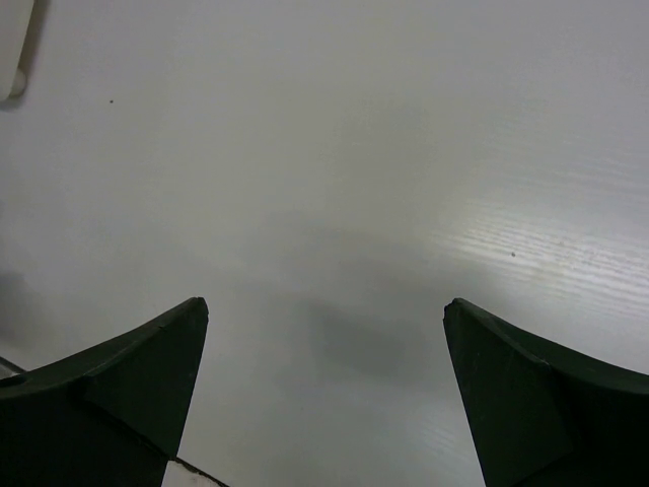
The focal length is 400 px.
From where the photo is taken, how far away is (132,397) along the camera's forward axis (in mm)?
92

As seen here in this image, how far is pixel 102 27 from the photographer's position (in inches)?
15.21

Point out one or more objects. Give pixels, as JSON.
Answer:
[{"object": "cream tray", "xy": [13, 51]}]

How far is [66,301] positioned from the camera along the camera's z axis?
38.4 cm

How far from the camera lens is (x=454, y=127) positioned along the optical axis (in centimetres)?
27.2

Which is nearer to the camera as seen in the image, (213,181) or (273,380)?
(273,380)

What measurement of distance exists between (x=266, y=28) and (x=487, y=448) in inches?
13.14

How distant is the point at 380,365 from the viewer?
0.921ft

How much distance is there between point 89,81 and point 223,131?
17.1 cm

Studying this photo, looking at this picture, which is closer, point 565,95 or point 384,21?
point 565,95

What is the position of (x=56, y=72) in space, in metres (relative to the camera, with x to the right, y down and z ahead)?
(-0.283, -0.181, 0.405)

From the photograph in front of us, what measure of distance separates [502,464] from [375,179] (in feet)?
0.70

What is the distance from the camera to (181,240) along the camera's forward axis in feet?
1.12

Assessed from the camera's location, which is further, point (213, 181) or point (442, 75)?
point (213, 181)

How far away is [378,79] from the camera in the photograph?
291 mm

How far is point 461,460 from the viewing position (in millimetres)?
260

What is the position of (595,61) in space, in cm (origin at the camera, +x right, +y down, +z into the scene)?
(16.5, -11.7, 24.6)

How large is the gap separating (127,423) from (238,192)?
0.25 metres
